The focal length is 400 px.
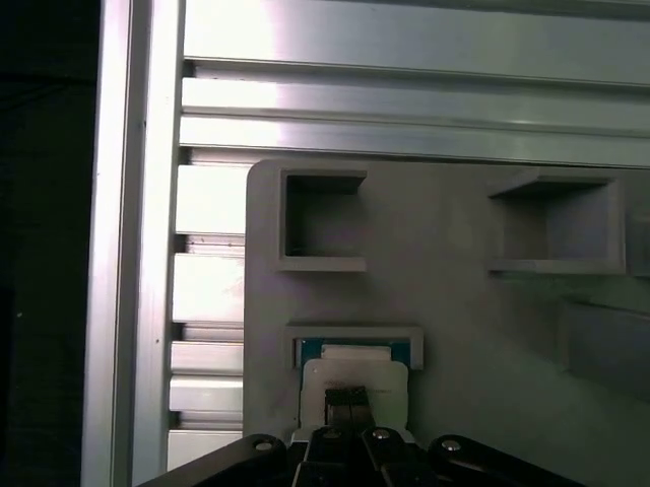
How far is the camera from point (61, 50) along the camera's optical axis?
3.223 ft

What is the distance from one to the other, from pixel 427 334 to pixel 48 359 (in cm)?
110.2

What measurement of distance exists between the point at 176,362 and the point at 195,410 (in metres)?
0.02

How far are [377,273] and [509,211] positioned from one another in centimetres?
6.6

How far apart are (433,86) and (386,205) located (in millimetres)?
62

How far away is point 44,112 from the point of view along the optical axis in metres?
0.99

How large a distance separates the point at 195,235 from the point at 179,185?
24mm

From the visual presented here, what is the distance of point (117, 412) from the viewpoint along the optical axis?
7.09 inches

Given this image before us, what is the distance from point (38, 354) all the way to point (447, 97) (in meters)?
1.14

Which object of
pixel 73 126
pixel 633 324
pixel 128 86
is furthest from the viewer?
pixel 73 126

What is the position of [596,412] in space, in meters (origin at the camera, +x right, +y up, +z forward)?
(0.125, -0.075, 0.182)

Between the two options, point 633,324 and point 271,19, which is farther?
point 271,19

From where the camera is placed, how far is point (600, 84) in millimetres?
191

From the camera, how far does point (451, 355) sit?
0.18 meters

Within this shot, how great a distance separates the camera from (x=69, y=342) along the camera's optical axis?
0.98m

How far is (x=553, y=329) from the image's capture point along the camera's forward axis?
18.2 centimetres

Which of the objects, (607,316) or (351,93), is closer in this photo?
(607,316)

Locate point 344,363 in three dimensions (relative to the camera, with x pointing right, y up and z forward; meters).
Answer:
(0.009, -0.047, 0.162)

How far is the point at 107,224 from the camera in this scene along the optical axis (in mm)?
179

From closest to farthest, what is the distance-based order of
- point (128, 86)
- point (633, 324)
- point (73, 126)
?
point (633, 324) → point (128, 86) → point (73, 126)

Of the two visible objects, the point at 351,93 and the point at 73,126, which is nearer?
the point at 351,93

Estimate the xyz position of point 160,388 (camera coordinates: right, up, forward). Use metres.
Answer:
(-0.073, -0.063, 0.181)

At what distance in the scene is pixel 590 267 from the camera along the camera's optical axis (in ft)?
0.47
